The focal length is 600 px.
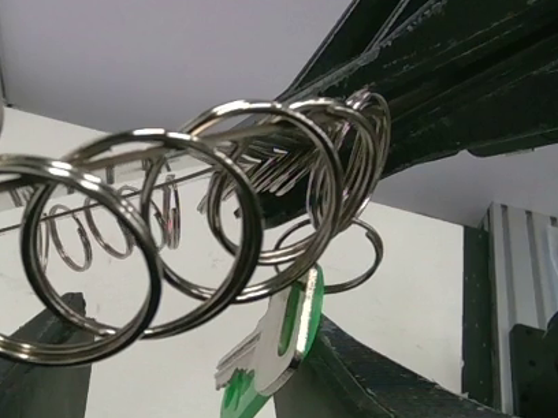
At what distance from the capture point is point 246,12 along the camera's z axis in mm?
683

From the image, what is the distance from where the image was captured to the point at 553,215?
2.744 ft

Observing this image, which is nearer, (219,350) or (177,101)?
(219,350)

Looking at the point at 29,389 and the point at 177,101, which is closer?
the point at 29,389

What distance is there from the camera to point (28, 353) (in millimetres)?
92

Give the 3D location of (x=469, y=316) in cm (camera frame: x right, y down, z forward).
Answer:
(20.5, 11.8, 67.9)

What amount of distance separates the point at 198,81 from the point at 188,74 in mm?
16

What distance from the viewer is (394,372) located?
0.09 metres

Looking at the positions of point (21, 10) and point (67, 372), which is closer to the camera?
point (67, 372)

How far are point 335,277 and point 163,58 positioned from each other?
34.3 centimetres

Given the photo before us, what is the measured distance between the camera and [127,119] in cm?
80.4

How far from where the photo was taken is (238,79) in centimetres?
73.7

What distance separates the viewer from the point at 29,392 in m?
0.08

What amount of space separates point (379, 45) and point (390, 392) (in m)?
0.07

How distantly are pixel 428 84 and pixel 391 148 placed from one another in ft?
0.05

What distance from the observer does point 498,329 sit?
2.183ft

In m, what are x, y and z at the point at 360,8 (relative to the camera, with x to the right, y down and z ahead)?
(0.020, -0.051, 0.159)

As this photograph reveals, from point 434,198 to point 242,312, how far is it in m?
0.38

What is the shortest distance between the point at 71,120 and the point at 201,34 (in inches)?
9.83

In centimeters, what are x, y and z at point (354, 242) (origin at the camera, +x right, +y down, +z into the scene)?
(8.5, 3.9, 70.9)

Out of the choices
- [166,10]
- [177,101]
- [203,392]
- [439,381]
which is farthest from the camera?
[177,101]

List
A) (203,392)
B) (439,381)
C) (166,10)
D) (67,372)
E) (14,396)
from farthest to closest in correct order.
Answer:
(166,10), (439,381), (203,392), (67,372), (14,396)

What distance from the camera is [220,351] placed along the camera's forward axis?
0.55 m
